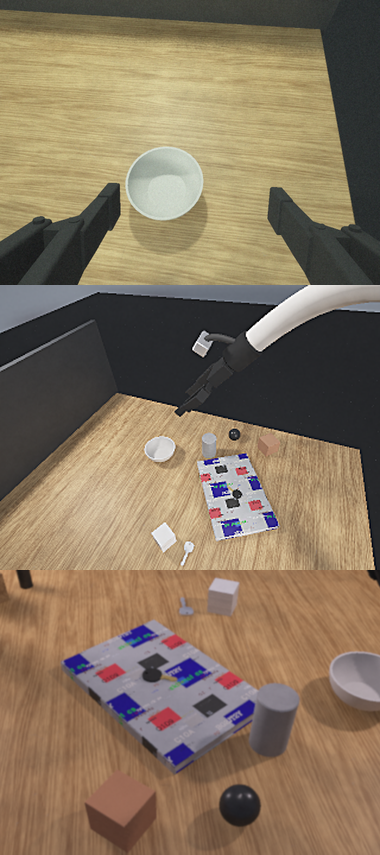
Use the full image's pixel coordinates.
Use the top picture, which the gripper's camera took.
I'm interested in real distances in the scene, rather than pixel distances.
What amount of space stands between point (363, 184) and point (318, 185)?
3.350 ft

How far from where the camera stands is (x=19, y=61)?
0.525 meters

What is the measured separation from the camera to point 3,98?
18.94 inches

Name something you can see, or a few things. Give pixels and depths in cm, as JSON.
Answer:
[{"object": "bowl", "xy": [164, 183], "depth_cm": 39.4}]

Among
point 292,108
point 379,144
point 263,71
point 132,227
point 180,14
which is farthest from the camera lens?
point 379,144

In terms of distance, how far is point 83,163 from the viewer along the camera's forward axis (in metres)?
0.416

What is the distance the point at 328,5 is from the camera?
51.3cm

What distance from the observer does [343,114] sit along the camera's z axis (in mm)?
1409

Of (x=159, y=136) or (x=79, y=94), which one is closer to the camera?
(x=159, y=136)

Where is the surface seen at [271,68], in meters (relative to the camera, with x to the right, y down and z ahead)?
(0.150, -0.136, 0.507)

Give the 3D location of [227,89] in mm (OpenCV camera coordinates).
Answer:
(65, -93, 484)

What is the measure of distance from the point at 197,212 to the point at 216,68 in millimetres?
269

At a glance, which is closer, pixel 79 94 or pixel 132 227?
pixel 132 227

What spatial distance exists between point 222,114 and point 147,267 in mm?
255

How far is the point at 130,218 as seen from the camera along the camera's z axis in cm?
37.5

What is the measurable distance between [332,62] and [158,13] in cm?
136.5

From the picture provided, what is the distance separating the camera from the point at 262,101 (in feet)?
1.540

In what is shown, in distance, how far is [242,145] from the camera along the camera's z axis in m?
0.428
